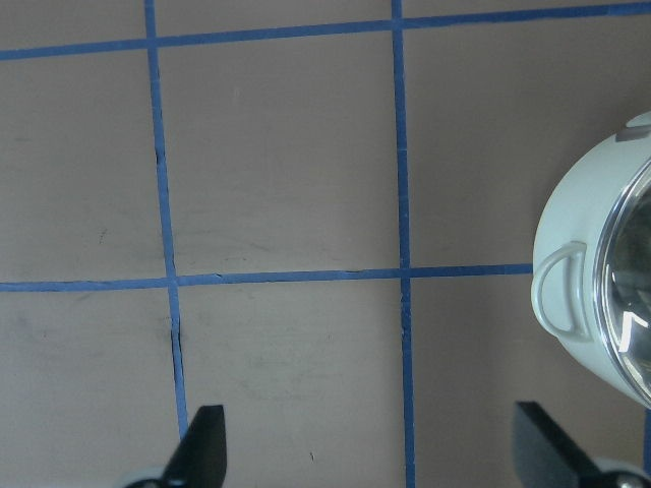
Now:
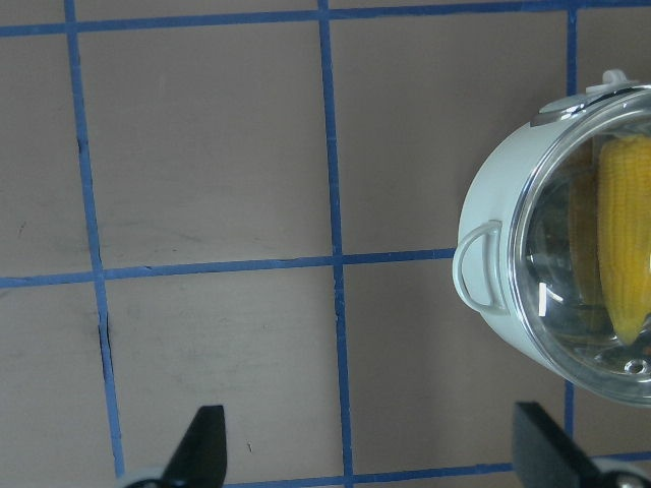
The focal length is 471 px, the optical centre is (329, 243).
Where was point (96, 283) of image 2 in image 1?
[169, 289]
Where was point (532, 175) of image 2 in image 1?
[623, 194]
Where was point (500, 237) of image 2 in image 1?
[585, 260]
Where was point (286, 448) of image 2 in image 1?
[348, 459]
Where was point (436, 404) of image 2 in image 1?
[504, 424]
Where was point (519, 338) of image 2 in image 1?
[602, 365]
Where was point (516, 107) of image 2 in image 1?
[599, 117]
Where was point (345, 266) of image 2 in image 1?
[412, 279]
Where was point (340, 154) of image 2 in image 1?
[410, 165]
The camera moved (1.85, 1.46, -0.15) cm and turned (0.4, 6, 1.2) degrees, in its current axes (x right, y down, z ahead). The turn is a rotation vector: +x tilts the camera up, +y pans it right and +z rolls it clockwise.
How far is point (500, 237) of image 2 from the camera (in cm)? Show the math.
In image 1: (585, 260)
Lens distortion: small
With the camera's turn undone = (585, 260) rotated by (-0.4, -6, -1.2) degrees = (525, 258)
Disparity in x = 525 − 500 = 25 px
Pixels from centre = 525 − 329 = 196 px
Depth = (focal length × move right − pixels from centre × move ahead) / disparity = (471 × 1.85 − 196 × (-0.15)) / 25 = (871.35 − (-29.4)) / 25 = 900.75 / 25 = 36.0 cm
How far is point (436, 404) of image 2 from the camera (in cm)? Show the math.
In image 1: (504, 424)
Lens distortion: small
With the camera's turn undone = (504, 424) rotated by (-0.4, -6, -1.2) degrees = (454, 419)
Disparity in x = 454 − 436 = 18 px
Pixels from centre = 454 − 329 = 125 px
Depth = (focal length × move right − pixels from centre × move ahead) / disparity = (471 × 1.85 − 125 × (-0.15)) / 18 = (871.35 − (-18.75)) / 18 = 890.1 / 18 = 49.5 cm
